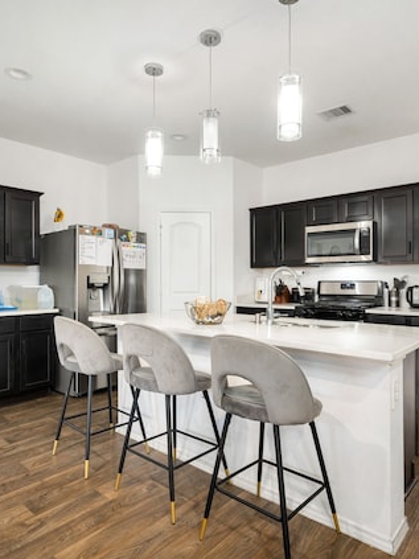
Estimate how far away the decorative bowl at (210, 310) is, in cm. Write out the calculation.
Edges: (184, 307), (230, 307)
True span ≈ 29.0 cm
Span in the image = 230 - 184 = 46 px
Focal length ≈ 400 px
Distance from the camera = focal length * true span / span in the image = 400 * 29.0 / 46 = 252.2 cm
